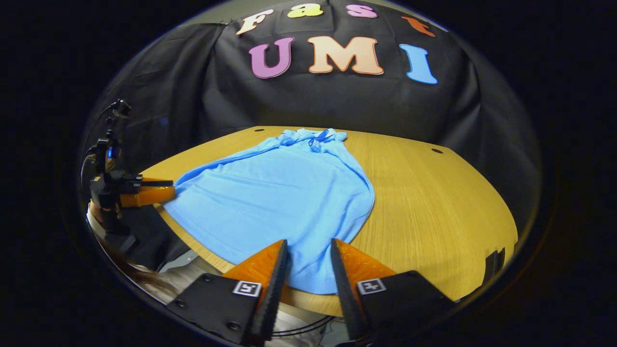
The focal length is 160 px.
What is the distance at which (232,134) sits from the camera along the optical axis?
68.5 centimetres

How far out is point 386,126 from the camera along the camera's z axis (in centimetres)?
63.8

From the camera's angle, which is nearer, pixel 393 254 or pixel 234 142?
pixel 393 254

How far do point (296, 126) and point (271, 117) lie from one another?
167mm

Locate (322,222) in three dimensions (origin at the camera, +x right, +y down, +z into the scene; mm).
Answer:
(17, 62, 180)

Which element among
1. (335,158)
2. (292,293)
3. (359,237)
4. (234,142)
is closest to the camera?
(292,293)

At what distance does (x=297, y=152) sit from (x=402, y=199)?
0.941 feet

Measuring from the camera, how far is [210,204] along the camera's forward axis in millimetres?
199

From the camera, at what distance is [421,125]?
0.563 metres

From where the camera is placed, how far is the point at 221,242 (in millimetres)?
142

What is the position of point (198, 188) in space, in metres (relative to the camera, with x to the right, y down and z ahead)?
(-0.205, 0.022, 0.233)

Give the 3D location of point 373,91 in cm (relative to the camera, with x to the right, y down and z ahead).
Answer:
(30.5, -45.9, 57.0)

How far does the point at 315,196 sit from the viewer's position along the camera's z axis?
230mm

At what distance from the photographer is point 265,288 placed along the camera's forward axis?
6.3cm

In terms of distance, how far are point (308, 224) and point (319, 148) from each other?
279mm

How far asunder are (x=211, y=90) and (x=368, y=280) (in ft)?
4.113

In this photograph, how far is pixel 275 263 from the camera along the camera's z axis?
3.80 inches

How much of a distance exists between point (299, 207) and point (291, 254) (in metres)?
0.082

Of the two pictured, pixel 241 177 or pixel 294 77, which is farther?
pixel 294 77

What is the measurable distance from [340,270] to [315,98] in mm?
779

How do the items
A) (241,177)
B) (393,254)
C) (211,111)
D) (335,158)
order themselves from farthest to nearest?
(211,111)
(335,158)
(241,177)
(393,254)

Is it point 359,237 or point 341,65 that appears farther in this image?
point 341,65

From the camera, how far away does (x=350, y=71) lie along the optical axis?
545 mm
